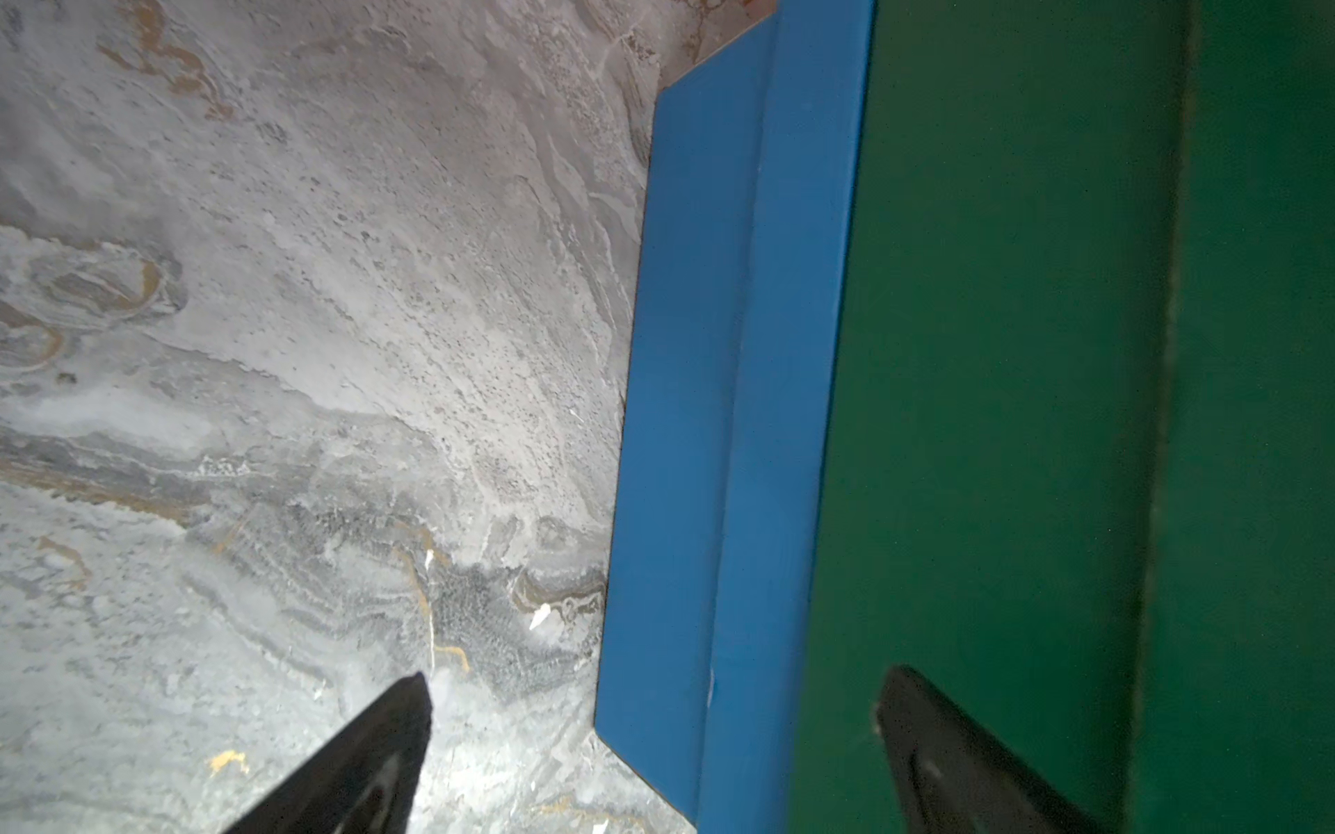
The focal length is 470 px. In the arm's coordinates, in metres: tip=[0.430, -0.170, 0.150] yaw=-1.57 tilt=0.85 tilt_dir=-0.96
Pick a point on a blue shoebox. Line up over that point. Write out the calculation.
Blue shoebox: pixel (722, 361)
Where the gripper would land: (436, 552)
Error right in the picture ~ 0.096 m
Error up in the picture ~ 0.074 m
Picture right, in the arm's axes = (cos(yaw), sin(yaw)) = (cos(-1.57), sin(-1.57)) = (0.001, -1.000)
Picture up, in the arm's axes = (-sin(yaw), cos(yaw)) = (1.000, 0.001)
Move = error right * picture right + error up * picture up = 0.096 * (0.001, -1.000) + 0.074 * (1.000, 0.001) = (0.074, -0.096) m
Target = tip + move = (0.430, -0.170) + (0.074, -0.096) = (0.504, -0.266) m
Distance to move = sqrt(0.074**2 + (-0.096)**2) = 0.121 m
Lined up before moving (within 0.02 m)? 0.121 >= 0.02, so no
